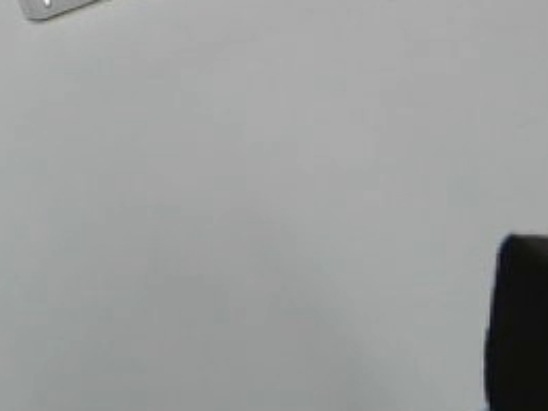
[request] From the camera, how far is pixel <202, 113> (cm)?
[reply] 43.0 centimeters from the camera.
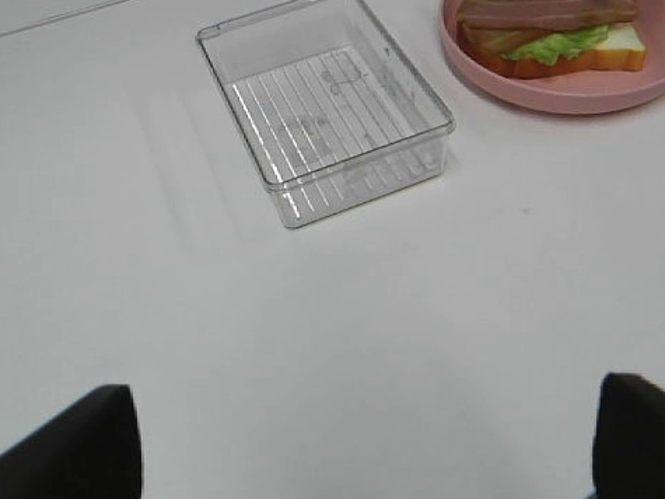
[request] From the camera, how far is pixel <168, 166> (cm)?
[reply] 52.2 centimeters from the camera.
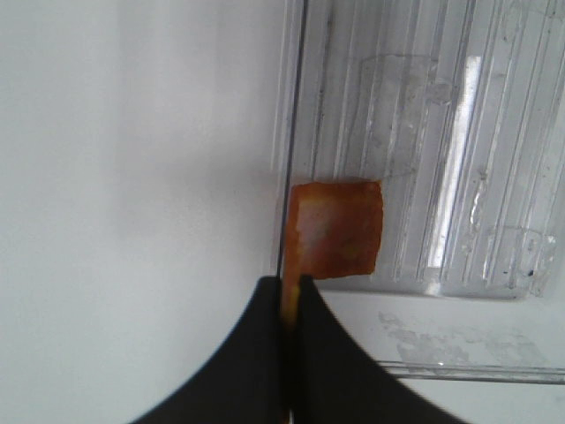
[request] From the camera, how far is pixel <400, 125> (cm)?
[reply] 18.4 centimeters from the camera.
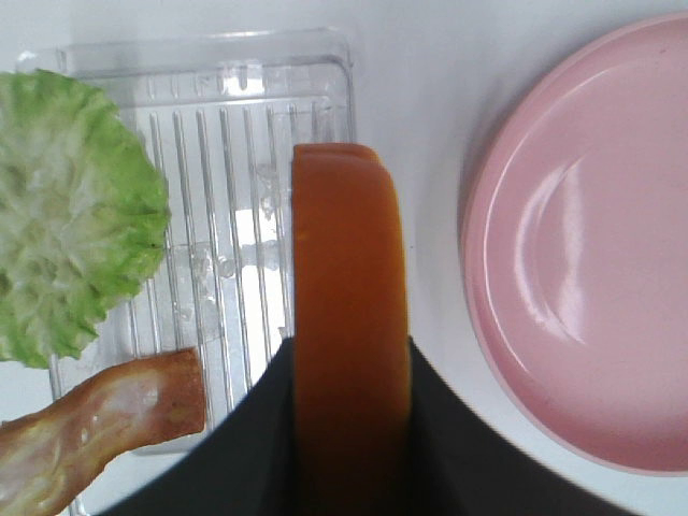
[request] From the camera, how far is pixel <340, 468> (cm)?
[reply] 8.0 centimeters from the camera.
